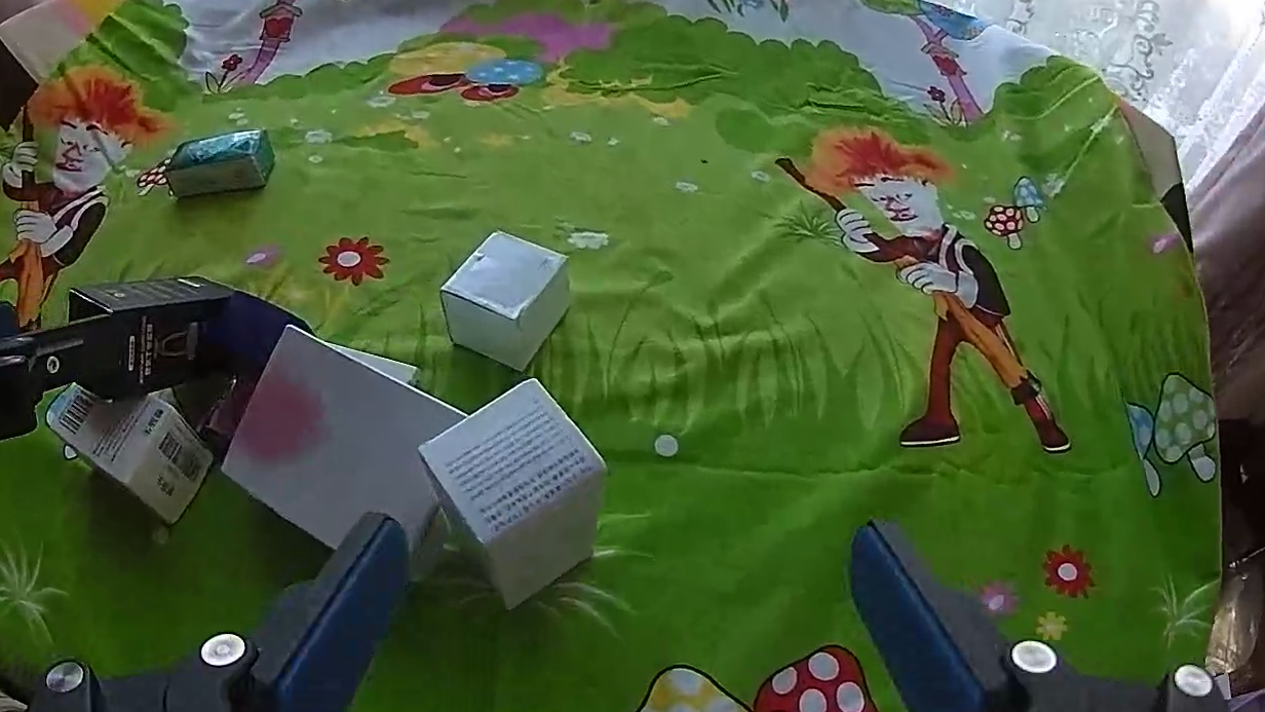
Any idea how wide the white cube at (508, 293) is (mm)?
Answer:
I'd say 52 millimetres.
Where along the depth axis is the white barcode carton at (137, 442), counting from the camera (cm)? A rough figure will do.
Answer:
Looks like 20 centimetres.
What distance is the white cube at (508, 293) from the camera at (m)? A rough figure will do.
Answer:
Looks like 0.26 metres.
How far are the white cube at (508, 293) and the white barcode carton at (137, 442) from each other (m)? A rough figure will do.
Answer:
Just about 0.17 metres.
